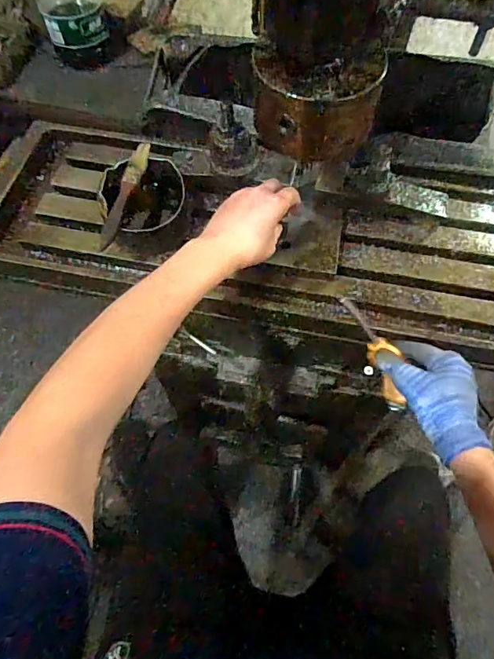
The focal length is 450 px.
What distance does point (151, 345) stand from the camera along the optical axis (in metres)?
0.35

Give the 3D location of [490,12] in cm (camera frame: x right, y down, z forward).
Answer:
(18.6, -24.2, 31.3)

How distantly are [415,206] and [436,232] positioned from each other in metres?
0.05

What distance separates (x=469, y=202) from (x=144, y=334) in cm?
47.1

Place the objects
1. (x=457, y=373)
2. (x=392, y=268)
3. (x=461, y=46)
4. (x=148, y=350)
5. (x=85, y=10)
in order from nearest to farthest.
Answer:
(x=148, y=350), (x=457, y=373), (x=392, y=268), (x=85, y=10), (x=461, y=46)

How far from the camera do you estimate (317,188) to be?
54.2 centimetres

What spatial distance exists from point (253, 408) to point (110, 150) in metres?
0.43

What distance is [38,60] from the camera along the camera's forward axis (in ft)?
4.83

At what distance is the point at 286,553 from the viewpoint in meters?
0.64

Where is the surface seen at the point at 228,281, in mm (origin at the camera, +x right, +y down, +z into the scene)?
(-22, -58, 526)

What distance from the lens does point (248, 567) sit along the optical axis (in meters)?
0.64

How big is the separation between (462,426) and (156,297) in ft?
1.02

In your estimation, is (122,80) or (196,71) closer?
(196,71)

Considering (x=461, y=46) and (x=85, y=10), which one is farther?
(x=461, y=46)

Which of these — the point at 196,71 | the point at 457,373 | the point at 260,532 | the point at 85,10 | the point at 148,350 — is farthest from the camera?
the point at 85,10

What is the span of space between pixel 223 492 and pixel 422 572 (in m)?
0.28

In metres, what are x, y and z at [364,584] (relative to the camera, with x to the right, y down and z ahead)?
(0.160, 0.341, 0.630)

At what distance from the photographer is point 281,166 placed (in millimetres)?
538

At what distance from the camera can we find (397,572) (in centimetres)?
62.3

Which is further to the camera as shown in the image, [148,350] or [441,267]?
[441,267]

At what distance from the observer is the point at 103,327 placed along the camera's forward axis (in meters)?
0.33

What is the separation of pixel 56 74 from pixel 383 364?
1.63 m

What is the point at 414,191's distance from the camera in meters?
0.52
